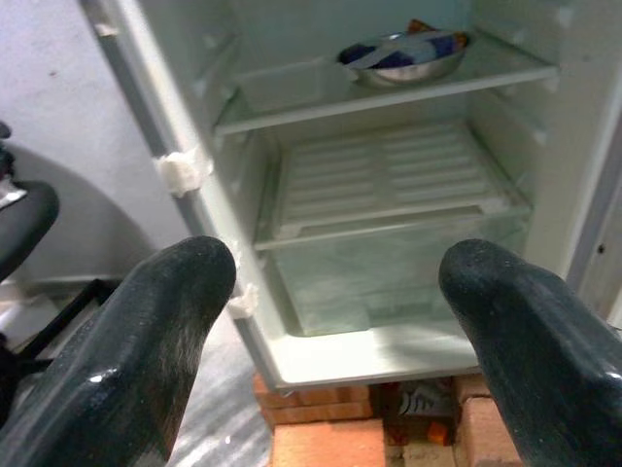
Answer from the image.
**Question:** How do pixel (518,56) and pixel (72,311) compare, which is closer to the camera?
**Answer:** Pixel (518,56).

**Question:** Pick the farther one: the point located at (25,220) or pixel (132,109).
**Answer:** The point located at (25,220).

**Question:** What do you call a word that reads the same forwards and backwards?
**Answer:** A word like that is called a palindrome.

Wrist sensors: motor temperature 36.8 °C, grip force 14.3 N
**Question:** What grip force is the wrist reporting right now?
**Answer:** The grip force is reported as 14.3 N.

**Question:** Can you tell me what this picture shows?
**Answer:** It shows the inside of an open, mostly empty refrigerator propped up on bricks, with two dark gripper fingers reaching in from the bottom of the view.

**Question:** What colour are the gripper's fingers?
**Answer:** The gripper's fingers are black.

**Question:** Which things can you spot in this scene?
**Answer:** I can see an open fridge, a glass shelf, a metal bowl with packets in it, a clear drawer, some bricks and two gripper fingers.

